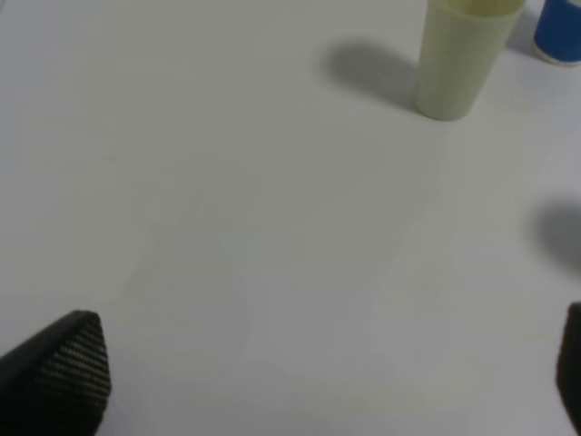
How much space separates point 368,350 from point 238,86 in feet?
0.813

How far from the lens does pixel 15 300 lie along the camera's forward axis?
36.4 centimetres

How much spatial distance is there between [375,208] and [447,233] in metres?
0.052

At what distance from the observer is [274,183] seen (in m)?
0.408

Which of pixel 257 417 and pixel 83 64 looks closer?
pixel 257 417

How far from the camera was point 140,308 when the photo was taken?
35.8cm

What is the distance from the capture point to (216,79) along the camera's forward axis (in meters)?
0.469

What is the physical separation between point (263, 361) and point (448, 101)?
0.235 m

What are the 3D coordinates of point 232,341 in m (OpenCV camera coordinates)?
(-0.039, 0.074, 0.343)

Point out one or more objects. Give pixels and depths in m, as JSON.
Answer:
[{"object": "blue-sleeved cup", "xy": [558, 31], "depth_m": 0.439}, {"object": "pale green cup", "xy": [462, 54], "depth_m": 0.373}]

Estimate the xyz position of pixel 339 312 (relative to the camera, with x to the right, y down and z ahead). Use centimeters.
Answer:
(2.8, 5.8, 35.1)

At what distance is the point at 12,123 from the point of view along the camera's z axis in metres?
0.452

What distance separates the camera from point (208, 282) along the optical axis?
36.6 cm

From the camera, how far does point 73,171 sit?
422 millimetres

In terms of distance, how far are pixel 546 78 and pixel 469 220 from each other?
0.165m

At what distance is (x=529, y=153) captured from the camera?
418 mm

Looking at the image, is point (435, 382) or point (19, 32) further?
point (19, 32)
